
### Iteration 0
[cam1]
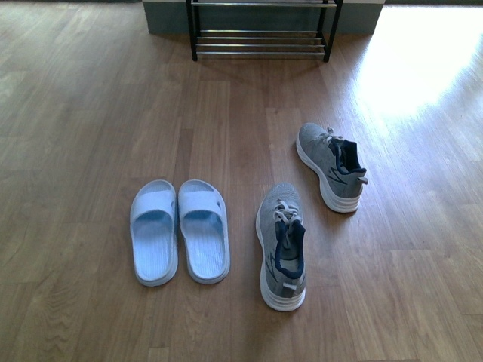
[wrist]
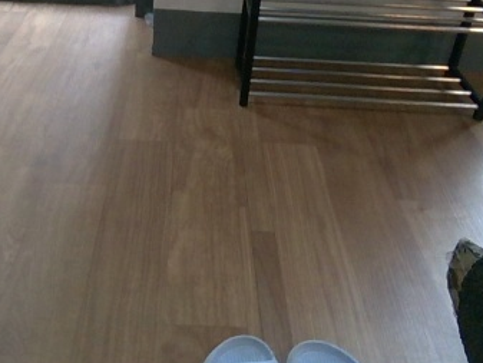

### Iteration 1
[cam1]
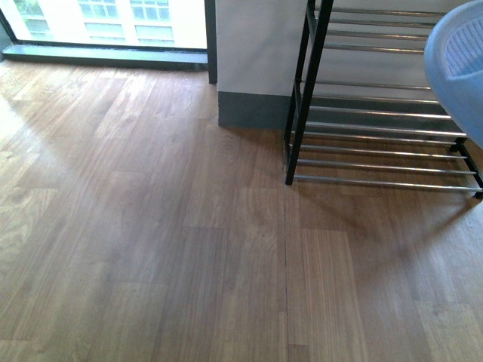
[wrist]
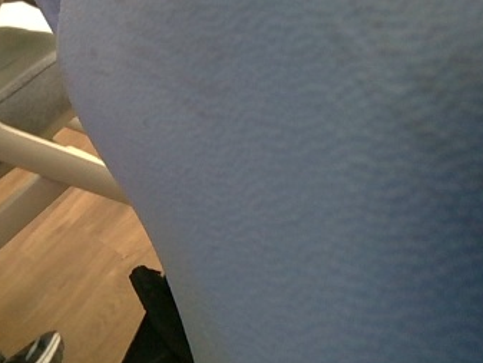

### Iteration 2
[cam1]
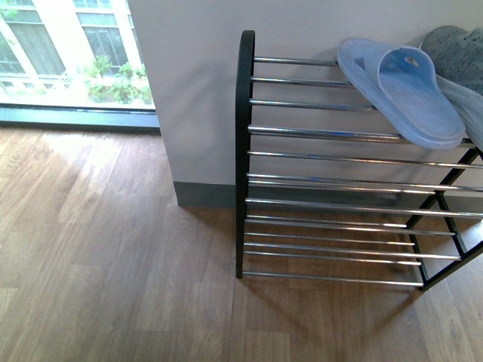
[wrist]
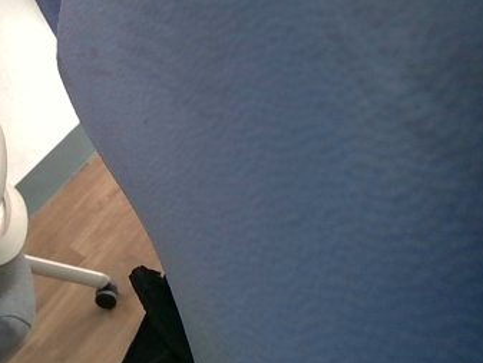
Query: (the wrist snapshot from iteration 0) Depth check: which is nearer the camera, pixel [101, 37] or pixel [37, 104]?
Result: Pixel [37, 104]
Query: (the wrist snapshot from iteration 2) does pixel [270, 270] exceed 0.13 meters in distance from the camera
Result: No
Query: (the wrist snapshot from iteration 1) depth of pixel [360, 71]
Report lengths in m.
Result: Approx. 0.064 meters
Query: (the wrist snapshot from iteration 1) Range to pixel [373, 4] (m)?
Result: Approx. 0.063 meters
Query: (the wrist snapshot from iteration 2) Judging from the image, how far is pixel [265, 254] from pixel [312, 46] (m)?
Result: Approx. 0.027 meters
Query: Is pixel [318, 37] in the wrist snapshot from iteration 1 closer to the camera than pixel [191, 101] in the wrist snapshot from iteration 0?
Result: Yes
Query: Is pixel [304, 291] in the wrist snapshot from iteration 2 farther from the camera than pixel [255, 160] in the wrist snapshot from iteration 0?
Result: No
